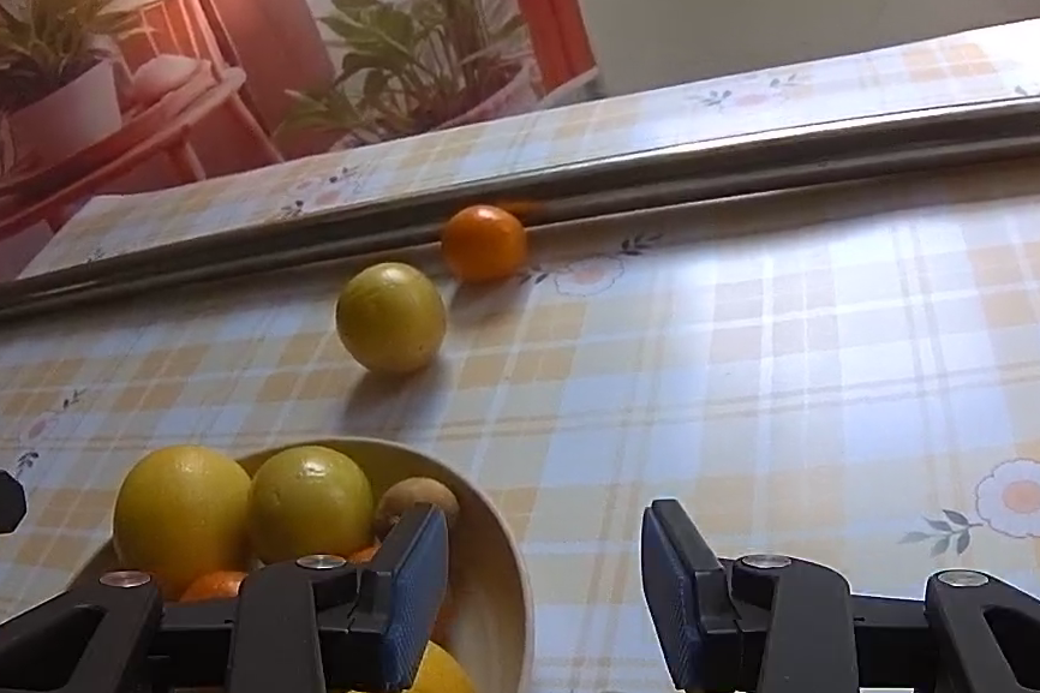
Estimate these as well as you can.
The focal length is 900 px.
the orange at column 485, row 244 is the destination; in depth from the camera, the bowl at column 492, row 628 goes farther
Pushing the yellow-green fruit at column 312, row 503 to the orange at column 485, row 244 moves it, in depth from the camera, farther
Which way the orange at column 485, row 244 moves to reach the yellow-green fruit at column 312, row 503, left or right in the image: left.
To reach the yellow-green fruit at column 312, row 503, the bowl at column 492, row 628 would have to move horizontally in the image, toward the left.
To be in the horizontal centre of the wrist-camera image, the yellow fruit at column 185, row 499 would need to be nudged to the right.
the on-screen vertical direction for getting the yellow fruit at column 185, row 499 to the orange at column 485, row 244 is up
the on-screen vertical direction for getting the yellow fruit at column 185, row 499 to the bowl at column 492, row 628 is down
